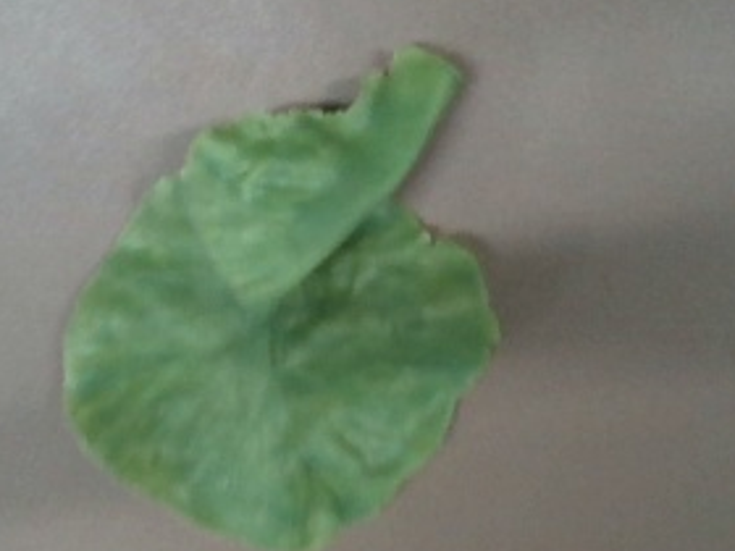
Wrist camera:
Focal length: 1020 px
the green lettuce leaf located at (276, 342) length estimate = 0.141 m.
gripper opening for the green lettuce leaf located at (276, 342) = 0.097 m.
